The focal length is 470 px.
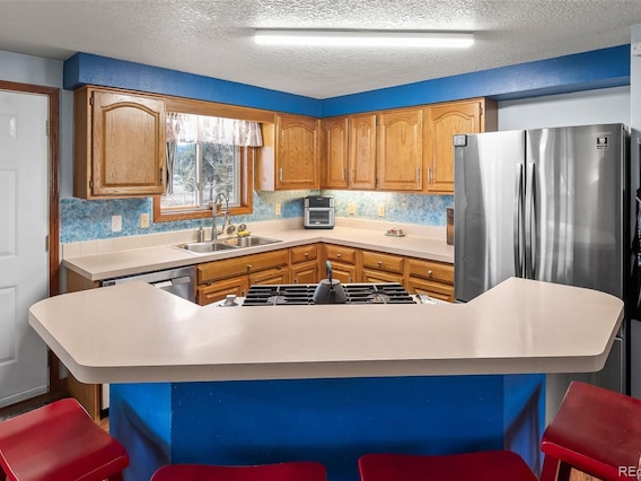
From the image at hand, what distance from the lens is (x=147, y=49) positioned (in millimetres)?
3008

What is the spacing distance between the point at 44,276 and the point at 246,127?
2.07 m

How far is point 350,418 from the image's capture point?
1370 millimetres

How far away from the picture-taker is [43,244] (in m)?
3.31

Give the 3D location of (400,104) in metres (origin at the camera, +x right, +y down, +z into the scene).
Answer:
(0.70, -1.20, 4.11)

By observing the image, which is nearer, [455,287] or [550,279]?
[550,279]

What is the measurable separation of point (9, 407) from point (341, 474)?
9.28 feet

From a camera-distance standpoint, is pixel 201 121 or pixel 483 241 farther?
pixel 201 121

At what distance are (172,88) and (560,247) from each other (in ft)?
9.59

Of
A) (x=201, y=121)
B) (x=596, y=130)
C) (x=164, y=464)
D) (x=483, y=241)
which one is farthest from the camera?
(x=201, y=121)

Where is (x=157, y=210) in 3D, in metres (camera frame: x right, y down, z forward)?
(-1.34, -0.25, 3.88)

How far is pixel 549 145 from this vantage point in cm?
263

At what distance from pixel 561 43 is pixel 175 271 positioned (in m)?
2.92

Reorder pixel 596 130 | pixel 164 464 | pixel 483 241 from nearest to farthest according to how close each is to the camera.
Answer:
pixel 164 464 < pixel 596 130 < pixel 483 241

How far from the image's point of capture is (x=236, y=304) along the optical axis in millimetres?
2056

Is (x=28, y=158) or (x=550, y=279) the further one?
(x=28, y=158)

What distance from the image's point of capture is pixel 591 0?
2.19 meters

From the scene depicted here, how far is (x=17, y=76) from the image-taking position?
313 centimetres

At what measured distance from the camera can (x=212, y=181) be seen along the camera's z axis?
4.37m

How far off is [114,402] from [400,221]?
3380 mm

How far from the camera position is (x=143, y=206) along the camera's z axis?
379 cm

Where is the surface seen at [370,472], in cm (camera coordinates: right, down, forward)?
(13, 58, 117)

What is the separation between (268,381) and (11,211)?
2.70 meters
